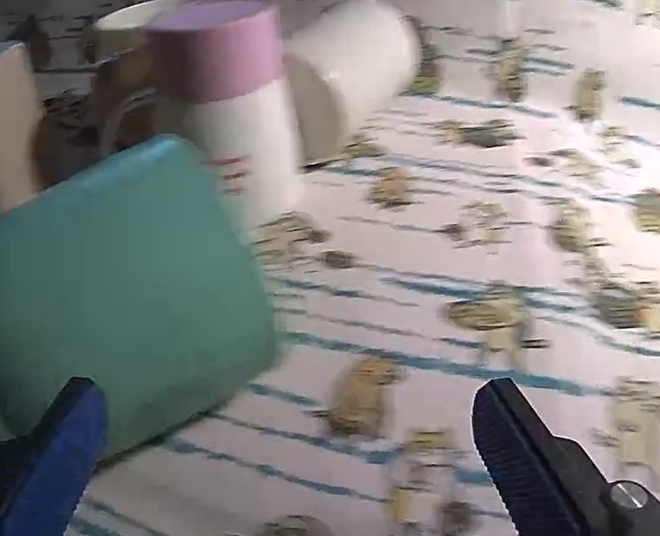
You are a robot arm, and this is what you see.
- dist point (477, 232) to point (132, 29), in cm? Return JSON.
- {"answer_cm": 22.3}
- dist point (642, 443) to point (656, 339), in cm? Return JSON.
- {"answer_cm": 5.8}
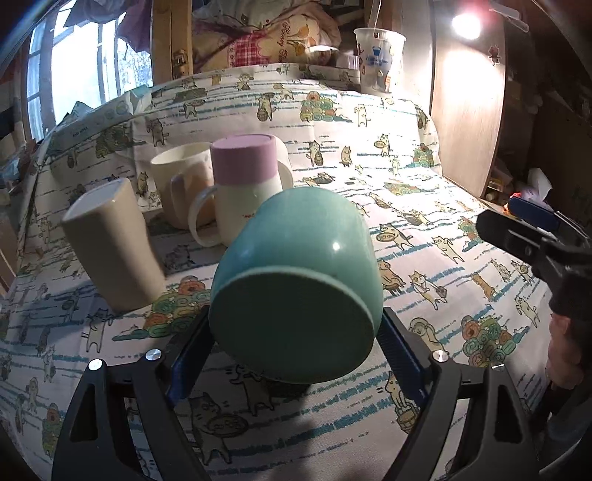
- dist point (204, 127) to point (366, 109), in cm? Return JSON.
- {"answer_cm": 32.0}
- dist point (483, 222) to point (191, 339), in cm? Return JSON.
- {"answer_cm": 16.0}
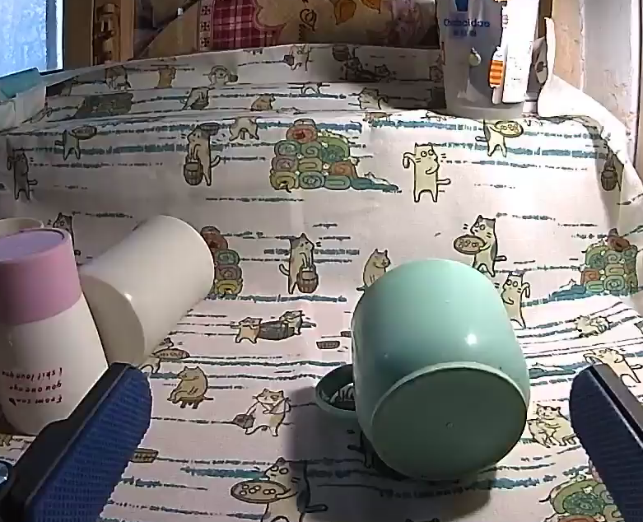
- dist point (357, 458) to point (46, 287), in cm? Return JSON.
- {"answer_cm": 18.6}
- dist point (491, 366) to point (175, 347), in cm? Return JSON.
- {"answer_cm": 23.9}
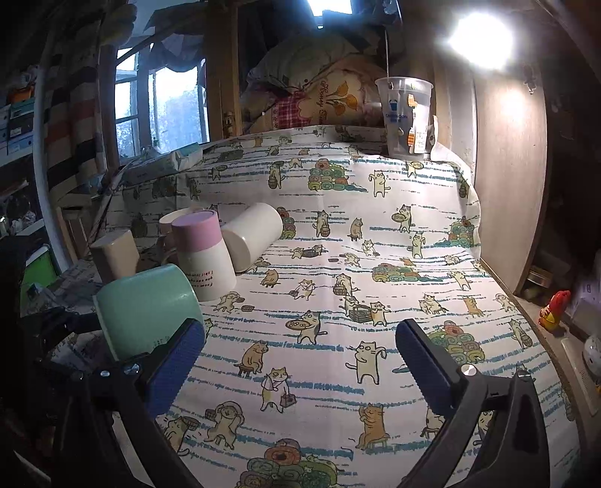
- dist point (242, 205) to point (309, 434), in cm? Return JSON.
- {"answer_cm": 41.9}
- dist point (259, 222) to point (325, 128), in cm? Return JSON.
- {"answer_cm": 32.6}
